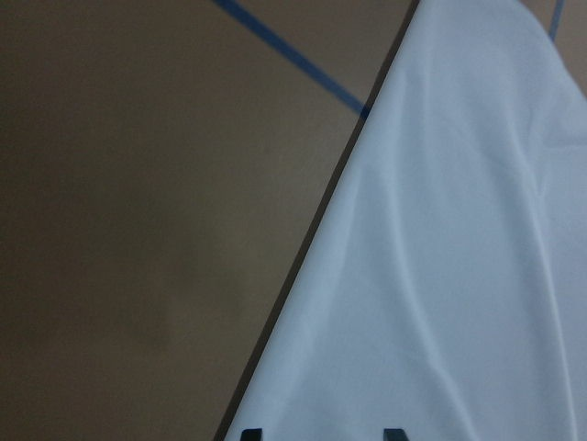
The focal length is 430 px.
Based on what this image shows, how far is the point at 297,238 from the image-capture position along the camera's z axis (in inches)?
10.79

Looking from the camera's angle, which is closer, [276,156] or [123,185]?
[123,185]

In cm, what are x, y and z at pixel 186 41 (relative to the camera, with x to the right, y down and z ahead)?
(-6.3, -10.7, 25.2)

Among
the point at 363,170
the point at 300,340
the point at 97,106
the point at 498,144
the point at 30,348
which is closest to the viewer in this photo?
the point at 30,348

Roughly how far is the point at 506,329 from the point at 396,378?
0.134 meters

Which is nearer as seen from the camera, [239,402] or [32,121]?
[32,121]

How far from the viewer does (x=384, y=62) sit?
1.073 ft

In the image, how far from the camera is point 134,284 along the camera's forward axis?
0.219m

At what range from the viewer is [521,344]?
37.3 cm

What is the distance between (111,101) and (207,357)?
0.148 m

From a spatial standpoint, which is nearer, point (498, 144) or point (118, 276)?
point (118, 276)

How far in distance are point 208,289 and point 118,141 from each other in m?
0.094

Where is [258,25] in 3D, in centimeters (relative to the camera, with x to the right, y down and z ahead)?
(-2.3, -12.8, 27.7)

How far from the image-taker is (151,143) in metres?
0.233

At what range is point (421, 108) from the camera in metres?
0.336

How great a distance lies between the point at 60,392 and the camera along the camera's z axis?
19.8 centimetres

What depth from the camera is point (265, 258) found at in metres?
0.263

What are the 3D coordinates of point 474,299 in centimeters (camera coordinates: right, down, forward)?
(14.6, 6.1, 34.4)

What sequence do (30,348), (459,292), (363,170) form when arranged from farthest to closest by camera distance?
(459,292) → (363,170) → (30,348)

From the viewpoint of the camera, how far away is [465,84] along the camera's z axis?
35.9cm

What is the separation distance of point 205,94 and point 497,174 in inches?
9.99

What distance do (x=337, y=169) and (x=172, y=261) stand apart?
12.8cm

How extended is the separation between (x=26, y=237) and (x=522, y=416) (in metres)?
0.391
